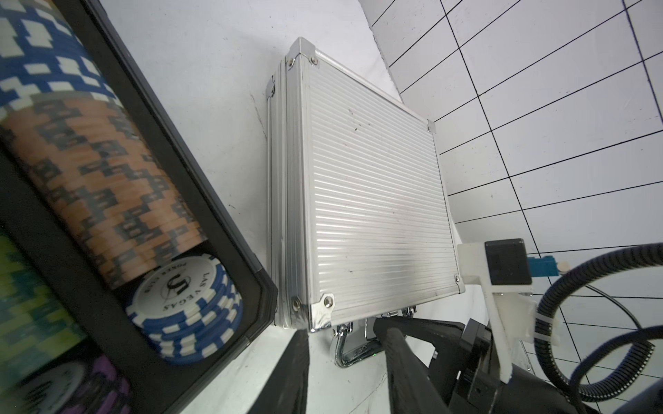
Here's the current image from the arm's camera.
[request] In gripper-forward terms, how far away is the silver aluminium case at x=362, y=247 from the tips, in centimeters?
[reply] The silver aluminium case at x=362, y=247 is 8.2 cm ahead.
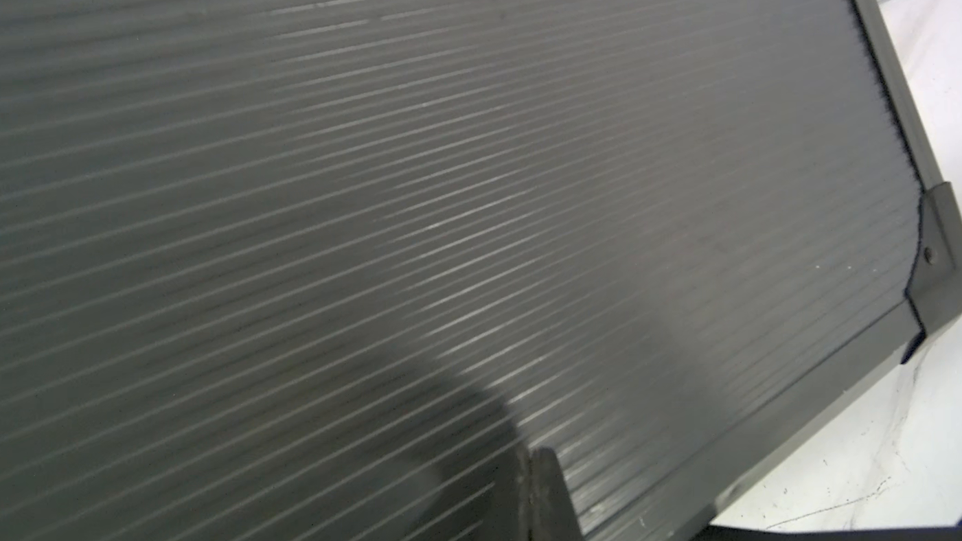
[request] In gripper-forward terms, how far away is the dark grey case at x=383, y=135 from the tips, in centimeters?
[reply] The dark grey case at x=383, y=135 is 2.8 cm ahead.
